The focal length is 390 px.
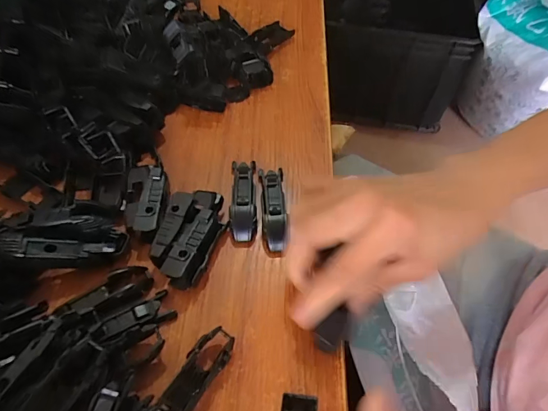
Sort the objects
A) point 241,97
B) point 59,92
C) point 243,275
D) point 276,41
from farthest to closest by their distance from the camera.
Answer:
point 276,41, point 241,97, point 59,92, point 243,275

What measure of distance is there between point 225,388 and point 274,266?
84 millimetres

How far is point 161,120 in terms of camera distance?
328 mm

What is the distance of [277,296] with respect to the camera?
263 mm

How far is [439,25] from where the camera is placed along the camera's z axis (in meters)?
1.267

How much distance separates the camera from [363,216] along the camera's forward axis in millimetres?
213

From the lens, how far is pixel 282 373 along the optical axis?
0.775 ft

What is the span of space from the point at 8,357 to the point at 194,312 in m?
0.102

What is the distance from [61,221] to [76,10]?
0.692 ft

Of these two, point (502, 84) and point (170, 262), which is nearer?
point (170, 262)

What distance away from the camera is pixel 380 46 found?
0.958m

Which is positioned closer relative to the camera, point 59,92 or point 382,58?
point 59,92

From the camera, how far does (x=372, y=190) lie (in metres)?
0.221

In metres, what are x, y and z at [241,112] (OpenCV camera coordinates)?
(-0.029, -0.084, 0.354)

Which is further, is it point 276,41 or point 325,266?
point 276,41

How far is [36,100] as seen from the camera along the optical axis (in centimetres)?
30.0

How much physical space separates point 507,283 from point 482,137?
833 millimetres

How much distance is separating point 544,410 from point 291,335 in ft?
0.641

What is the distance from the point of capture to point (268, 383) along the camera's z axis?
23.3 cm

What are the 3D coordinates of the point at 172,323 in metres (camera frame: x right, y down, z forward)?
(-0.065, 0.076, 0.252)

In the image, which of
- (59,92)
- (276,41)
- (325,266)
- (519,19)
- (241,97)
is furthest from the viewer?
(519,19)

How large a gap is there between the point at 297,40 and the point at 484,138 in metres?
0.909

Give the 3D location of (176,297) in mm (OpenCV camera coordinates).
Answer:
(-66, 61, 261)
